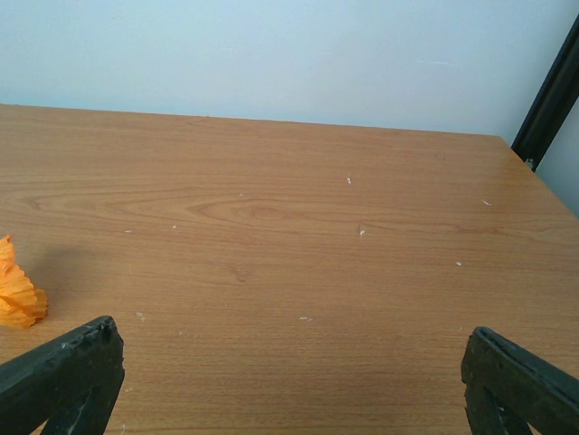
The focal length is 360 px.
[request] In terms of distance from the camera, does the surface at (389, 175) exceed the surface at (197, 235)? Return JSON.
[reply] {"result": true}
[request] I'd like the distance from the camera to the surface at (80, 179). (Unit: cm) No need to be exact. Return JSON.
[reply] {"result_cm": 33}
[request] From this vantage point, how far off is the surface at (322, 118), in cm? No need to be exact. Return JSON.
[reply] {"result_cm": 46}
[request] From the camera, how far is the surface at (23, 372), in cm? No need to be exact. Return JSON.
[reply] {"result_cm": 6}
